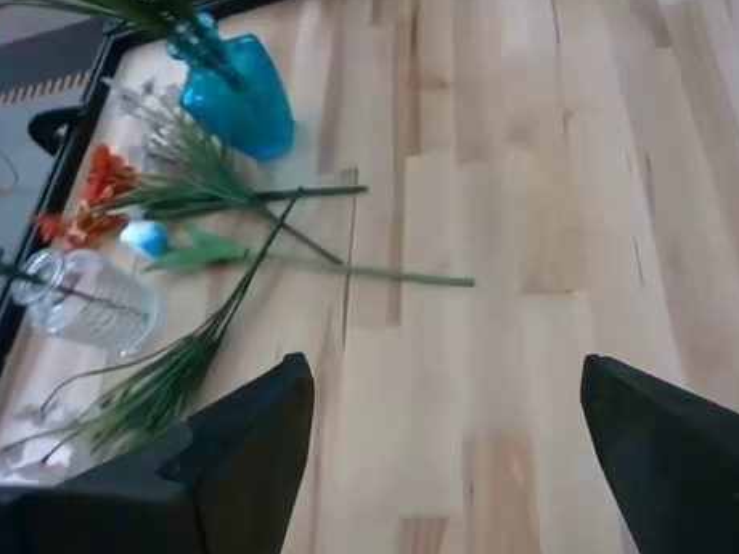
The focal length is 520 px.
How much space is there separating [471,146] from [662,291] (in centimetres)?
19.1

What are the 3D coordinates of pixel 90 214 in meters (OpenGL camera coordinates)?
(-0.280, 0.063, -0.541)

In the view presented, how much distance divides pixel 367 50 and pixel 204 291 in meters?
0.290

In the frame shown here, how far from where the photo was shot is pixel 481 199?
1.324ft

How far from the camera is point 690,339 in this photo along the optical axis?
0.302m

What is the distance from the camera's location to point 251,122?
0.476m

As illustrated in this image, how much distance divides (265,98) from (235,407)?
0.437 meters

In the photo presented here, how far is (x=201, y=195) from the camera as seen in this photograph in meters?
0.504

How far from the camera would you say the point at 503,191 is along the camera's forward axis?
1.309 ft

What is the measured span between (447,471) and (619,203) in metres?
0.219

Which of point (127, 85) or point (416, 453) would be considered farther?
point (127, 85)

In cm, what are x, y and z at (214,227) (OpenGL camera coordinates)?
(-14.5, 4.7, -50.0)

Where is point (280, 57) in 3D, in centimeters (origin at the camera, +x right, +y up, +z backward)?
(-9.8, 24.3, -58.5)

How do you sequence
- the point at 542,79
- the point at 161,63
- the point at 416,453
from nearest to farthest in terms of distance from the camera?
1. the point at 416,453
2. the point at 542,79
3. the point at 161,63

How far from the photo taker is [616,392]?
0.088 m

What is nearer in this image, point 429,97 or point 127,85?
point 429,97

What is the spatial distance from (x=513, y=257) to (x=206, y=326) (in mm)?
256

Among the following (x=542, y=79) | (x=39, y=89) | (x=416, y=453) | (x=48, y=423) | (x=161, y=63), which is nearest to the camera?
(x=416, y=453)

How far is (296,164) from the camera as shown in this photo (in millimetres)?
499

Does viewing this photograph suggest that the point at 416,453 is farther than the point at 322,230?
No

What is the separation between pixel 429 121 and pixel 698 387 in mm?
299

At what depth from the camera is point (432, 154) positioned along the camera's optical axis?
1.451 feet

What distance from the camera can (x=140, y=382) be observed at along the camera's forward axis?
0.436 metres
